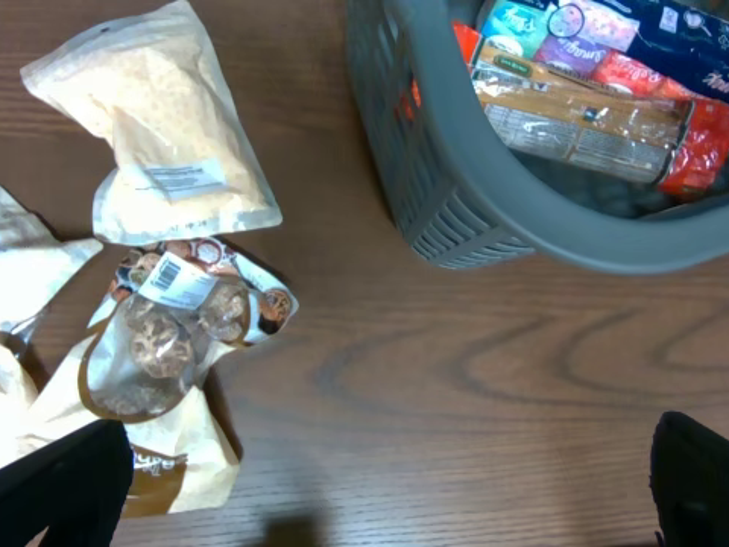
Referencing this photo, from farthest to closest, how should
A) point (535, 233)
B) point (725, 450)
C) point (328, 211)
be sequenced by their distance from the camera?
point (328, 211) → point (535, 233) → point (725, 450)

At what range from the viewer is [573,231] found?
0.157 meters

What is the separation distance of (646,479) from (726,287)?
7.84 inches

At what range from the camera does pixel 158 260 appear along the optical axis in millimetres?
386

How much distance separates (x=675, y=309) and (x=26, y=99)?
61.0 centimetres

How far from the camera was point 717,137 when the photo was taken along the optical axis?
39.8cm

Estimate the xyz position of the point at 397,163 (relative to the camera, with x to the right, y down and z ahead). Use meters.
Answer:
(0.021, -0.071, 0.319)

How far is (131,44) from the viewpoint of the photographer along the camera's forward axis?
40.6 cm

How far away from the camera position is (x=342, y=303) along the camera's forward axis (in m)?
0.422

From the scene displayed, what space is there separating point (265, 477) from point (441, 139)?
32.8 cm

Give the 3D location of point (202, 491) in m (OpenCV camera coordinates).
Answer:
(-0.119, 0.161, 0.361)

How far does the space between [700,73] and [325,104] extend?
1.024 ft

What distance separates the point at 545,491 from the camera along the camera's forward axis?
417mm

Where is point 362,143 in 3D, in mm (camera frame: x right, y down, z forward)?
(-2, -118, 448)

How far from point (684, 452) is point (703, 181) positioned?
41.5 cm

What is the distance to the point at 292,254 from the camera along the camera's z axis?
423mm

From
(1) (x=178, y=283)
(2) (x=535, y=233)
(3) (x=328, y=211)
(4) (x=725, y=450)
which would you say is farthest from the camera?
(3) (x=328, y=211)

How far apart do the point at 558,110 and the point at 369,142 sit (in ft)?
0.494

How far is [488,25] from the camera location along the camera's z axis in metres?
0.404

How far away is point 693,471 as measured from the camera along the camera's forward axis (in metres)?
0.077

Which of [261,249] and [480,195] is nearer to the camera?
[480,195]

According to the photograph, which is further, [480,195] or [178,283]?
[178,283]

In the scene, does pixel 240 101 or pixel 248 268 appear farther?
pixel 240 101
